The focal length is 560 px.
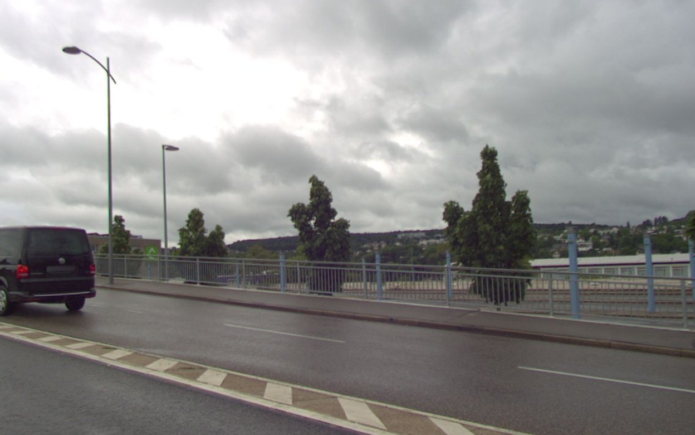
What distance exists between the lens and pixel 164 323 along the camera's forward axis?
11.0 meters

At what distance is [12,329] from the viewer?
9477mm

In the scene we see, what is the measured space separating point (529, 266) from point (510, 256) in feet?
2.59

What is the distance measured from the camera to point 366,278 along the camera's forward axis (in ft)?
51.1

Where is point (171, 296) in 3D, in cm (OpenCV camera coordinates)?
(-558, 242, 1717)

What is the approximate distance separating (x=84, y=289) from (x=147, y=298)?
19.1 ft

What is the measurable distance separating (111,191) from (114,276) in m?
10.1

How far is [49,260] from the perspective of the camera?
1060 cm

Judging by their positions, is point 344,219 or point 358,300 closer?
point 358,300

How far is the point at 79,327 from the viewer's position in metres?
9.95

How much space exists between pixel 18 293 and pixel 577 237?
22.6 meters

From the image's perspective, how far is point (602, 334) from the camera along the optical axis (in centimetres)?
1058

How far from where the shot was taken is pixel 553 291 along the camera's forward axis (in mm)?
12721

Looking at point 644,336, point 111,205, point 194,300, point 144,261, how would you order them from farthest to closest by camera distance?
1. point 144,261
2. point 111,205
3. point 194,300
4. point 644,336

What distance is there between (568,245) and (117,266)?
2022 centimetres

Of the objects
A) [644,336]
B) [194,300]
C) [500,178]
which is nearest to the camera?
[644,336]

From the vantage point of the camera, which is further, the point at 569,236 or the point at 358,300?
the point at 569,236

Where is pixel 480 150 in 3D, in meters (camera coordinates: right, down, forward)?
(3.43, -1.69, 14.85)

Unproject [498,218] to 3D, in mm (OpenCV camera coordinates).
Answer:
(3822, 29, 14534)

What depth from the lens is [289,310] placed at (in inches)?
559

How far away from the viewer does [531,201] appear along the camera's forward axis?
572 inches

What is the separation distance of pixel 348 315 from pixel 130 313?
5.15 metres

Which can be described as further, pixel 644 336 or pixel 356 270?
pixel 356 270
